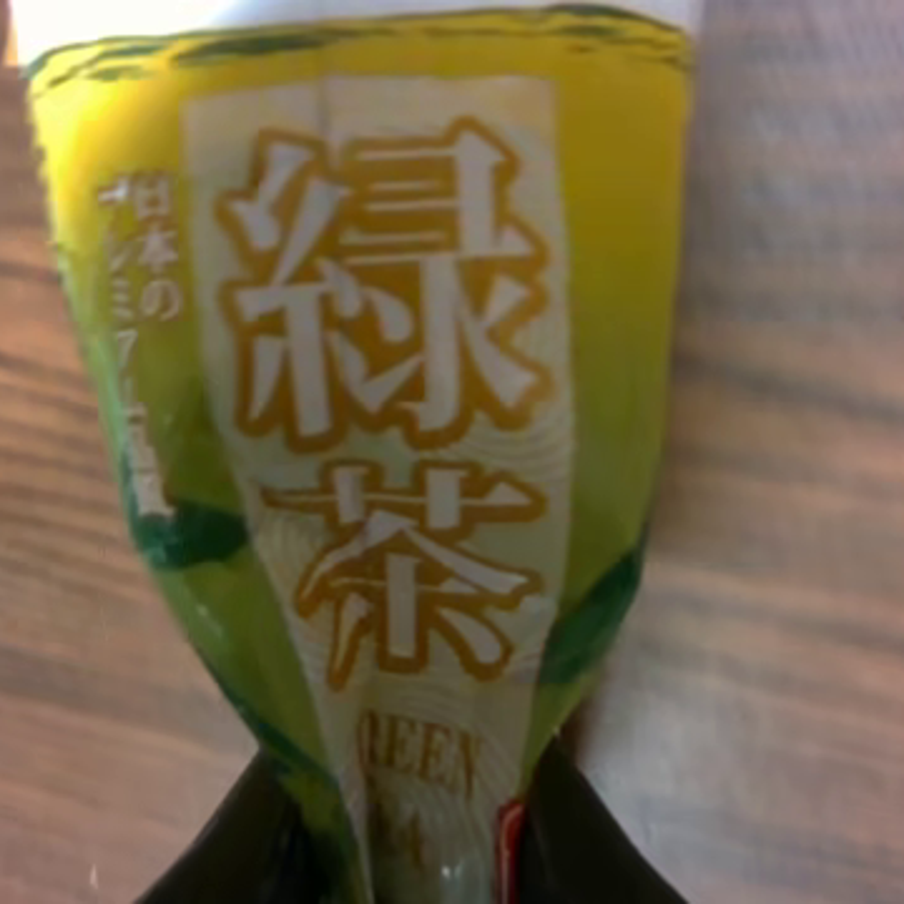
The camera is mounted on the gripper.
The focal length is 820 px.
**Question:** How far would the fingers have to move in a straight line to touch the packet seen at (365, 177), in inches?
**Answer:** Approx. 2.5in.

